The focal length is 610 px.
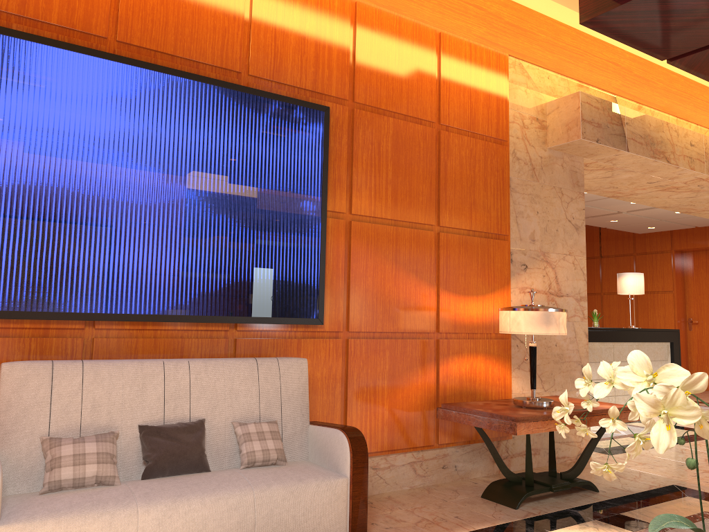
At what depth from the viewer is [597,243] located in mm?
13512

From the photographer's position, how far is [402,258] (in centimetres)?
442

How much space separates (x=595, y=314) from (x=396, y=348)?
5.50m

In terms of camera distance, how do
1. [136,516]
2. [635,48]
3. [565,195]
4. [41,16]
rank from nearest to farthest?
[136,516] → [41,16] → [635,48] → [565,195]

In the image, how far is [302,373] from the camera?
3.58 meters

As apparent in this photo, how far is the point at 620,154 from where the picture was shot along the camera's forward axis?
5.64 m

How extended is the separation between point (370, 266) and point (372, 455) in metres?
1.28

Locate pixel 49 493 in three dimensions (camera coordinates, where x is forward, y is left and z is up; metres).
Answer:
(2.63, 1.31, -1.08)

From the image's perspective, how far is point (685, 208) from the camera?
8130 mm

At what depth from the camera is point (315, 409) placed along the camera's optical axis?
3.91 metres

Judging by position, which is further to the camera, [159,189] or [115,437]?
[159,189]

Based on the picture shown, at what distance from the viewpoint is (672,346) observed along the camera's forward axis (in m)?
9.06

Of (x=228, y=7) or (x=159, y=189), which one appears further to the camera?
(x=228, y=7)

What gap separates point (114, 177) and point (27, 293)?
2.42 feet

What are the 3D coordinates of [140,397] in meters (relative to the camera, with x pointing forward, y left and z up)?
(3.05, 1.06, -0.77)

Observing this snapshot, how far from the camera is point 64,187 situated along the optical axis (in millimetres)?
3171

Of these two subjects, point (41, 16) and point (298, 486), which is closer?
point (298, 486)

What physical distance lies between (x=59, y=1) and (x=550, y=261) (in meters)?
4.17

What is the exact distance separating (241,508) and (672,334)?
26.7 feet

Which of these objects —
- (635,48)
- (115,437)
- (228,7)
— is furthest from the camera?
(635,48)

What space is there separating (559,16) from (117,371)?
499 cm

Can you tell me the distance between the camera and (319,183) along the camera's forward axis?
13.2 ft

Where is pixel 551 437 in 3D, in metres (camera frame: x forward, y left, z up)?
(4.58, -1.47, -1.46)
